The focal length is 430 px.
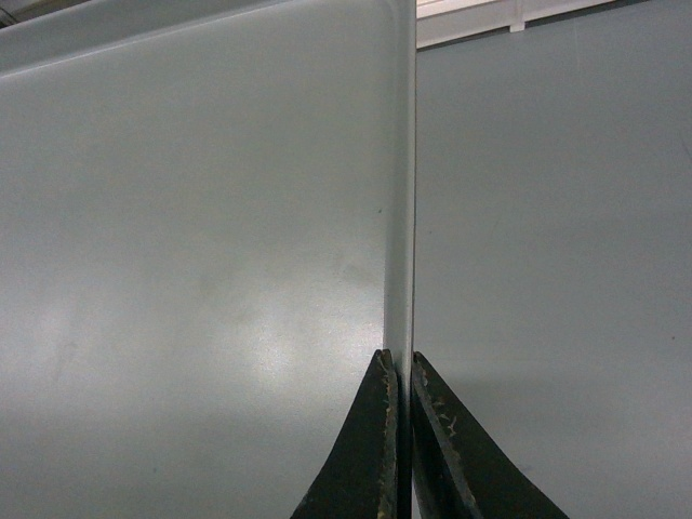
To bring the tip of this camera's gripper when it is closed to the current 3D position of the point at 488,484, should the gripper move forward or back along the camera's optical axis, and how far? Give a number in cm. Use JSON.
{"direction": "back", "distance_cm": 3.9}

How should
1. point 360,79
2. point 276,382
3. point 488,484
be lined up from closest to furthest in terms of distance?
point 488,484 → point 276,382 → point 360,79

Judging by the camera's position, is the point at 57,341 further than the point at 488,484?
Yes

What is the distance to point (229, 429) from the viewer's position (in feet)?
0.370

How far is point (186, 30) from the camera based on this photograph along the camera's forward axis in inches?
7.13

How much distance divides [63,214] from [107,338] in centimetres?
6.1

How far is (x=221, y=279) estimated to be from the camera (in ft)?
0.425

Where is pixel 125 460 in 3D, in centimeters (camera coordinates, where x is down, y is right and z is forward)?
(5.4, -6.3, 11.9)

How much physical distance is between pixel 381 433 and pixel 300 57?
136mm

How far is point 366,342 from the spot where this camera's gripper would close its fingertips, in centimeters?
1.1

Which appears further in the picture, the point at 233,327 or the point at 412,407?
the point at 233,327

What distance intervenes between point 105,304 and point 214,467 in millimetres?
66

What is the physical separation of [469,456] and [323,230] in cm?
7.5

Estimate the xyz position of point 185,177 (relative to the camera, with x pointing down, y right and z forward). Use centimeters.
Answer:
(-3.1, -5.9, 15.0)

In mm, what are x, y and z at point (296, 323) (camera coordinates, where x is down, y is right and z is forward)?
(16, -15, 117)

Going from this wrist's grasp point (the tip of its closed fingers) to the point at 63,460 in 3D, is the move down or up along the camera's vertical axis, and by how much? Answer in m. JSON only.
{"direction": "down", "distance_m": 0.034}

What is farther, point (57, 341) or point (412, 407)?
point (57, 341)

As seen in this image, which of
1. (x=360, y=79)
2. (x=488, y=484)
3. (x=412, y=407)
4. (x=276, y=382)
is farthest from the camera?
(x=360, y=79)

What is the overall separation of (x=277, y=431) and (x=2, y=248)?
139 mm

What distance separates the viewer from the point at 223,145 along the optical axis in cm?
15.1

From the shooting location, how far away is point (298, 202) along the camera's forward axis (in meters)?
0.132

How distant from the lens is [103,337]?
135 millimetres

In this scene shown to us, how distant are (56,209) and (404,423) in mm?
157

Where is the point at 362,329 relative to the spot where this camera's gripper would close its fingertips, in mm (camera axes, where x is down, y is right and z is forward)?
(-7, -7, 10)

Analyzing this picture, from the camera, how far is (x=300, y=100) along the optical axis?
0.149 m

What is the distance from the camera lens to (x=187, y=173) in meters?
0.151

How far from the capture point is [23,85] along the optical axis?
0.204 meters
